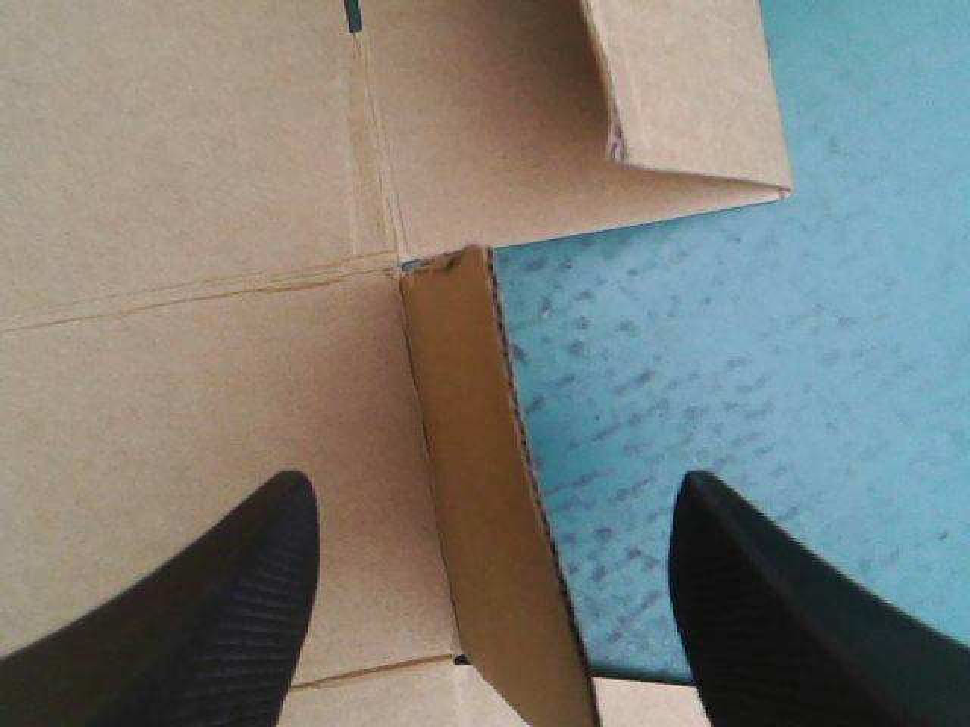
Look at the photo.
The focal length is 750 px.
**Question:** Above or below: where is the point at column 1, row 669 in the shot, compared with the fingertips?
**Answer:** In the shot, the point at column 1, row 669 is below the fingertips.

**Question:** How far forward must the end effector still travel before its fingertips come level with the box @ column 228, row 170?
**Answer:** 3.4 inches ahead.

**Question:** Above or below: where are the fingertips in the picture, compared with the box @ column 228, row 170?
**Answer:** In the picture, the fingertips are below the box @ column 228, row 170.

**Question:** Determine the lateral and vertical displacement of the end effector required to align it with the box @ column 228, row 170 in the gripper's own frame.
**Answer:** 2.6 inches to the left and 1.7 inches up.

